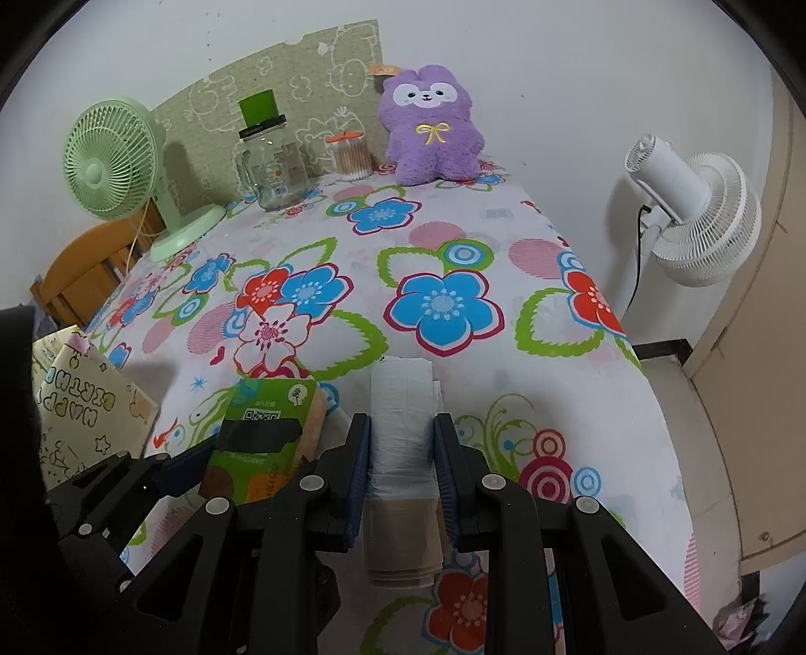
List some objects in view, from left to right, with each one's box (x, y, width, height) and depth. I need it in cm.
1. green box: [239, 89, 40, 38]; 30.0 cm
2. glass jar mug: [239, 115, 70, 96]; 35.7 cm
3. cotton swab container: [325, 132, 48, 49]; 39.7 cm
4. purple plush toy: [378, 65, 106, 120]; 32.7 cm

